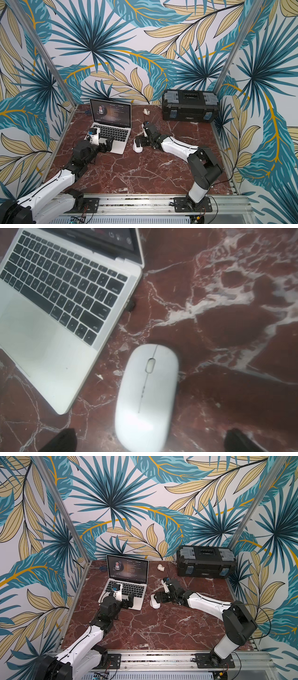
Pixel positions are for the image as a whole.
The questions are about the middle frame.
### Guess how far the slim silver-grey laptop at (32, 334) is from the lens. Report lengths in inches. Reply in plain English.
Its depth is about 10.1 in.

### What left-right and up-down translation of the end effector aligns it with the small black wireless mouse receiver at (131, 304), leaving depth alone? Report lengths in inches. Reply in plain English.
Roughly 1.0 in left and 1.6 in up.

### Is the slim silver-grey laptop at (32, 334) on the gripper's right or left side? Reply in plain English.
The answer is left.

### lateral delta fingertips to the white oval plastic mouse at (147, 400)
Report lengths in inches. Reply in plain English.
0.1 in left to line up with the white oval plastic mouse at (147, 400).

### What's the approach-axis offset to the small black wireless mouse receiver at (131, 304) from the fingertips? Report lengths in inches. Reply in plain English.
The small black wireless mouse receiver at (131, 304): 5.6 in.

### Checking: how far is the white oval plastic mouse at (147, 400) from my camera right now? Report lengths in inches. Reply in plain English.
Depth: 6.3 in.

